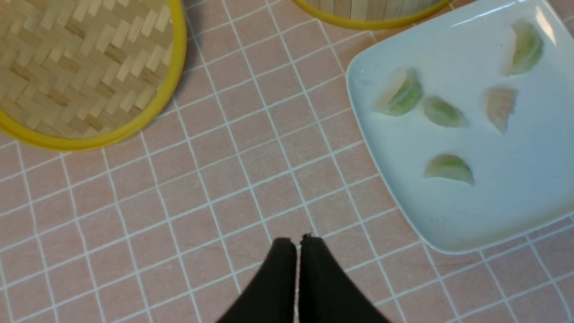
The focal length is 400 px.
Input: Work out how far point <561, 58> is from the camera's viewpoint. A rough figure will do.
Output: 17 inches
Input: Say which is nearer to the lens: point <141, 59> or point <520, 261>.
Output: Point <520, 261>
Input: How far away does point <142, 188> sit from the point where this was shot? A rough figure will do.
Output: 18 inches
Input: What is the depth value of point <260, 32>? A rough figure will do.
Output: 19 inches
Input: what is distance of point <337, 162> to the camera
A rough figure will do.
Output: 17 inches
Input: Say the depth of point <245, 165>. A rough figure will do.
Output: 17 inches
